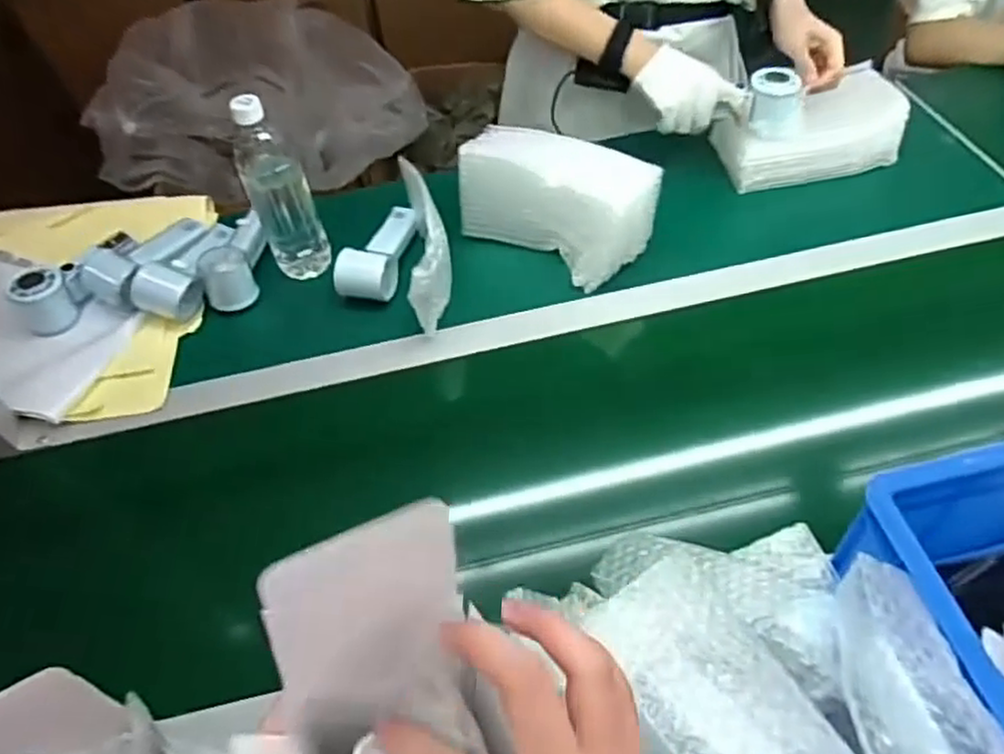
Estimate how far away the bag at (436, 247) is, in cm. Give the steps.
Edges: (417, 169), (429, 335)
True size ≈ 18.4 cm
Apparent size = √((429 − 417)² + (335 − 169)²) = 166 px
Focal length ≈ 710 px
Depth = focal length × true size / apparent size = 710 × 18.4 / 166 = 78.7 cm
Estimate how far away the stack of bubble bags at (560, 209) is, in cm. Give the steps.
Edges: (457, 172), (651, 236)
True size ≈ 23.3 cm
Apparent size = √((651 − 457)² + (236 − 172)²) = 204 px
Depth = focal length × true size / apparent size = 710 × 23.3 / 204 = 81.1 cm
